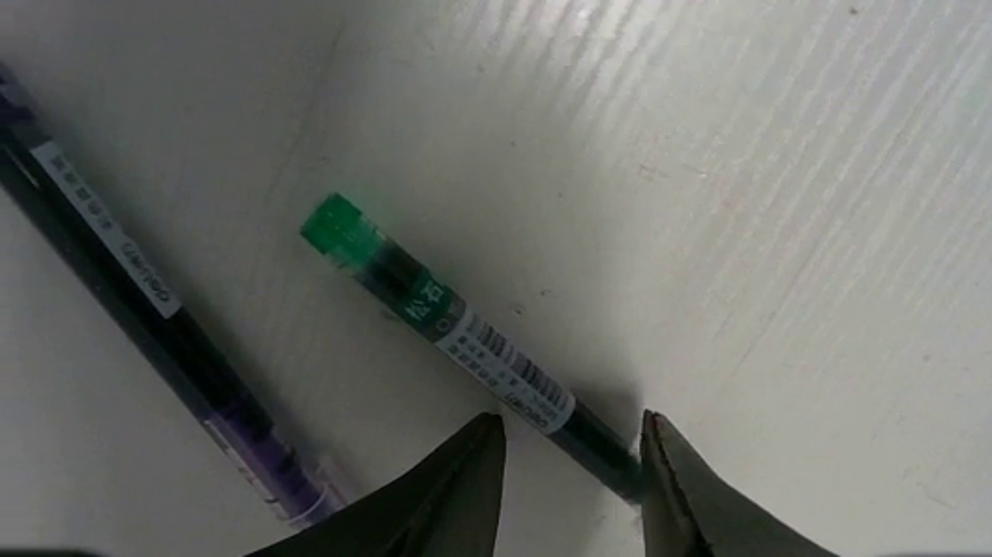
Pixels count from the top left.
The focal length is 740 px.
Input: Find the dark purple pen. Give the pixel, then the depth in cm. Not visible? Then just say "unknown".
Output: 152,327, 11.8 cm
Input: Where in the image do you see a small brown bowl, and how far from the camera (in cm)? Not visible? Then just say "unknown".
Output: unknown
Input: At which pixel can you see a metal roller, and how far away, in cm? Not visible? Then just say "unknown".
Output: unknown
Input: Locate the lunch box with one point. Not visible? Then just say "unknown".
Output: unknown
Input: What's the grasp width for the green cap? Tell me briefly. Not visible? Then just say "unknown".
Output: Edge to edge, the green cap spans 1.2 cm.
